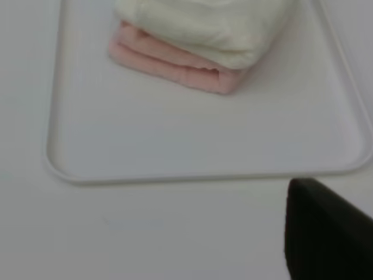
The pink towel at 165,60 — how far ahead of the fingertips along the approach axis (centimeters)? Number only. 32.5
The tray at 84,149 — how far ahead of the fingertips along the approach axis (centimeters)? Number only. 27.9
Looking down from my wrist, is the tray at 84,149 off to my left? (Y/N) Y
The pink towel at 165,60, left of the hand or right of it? right
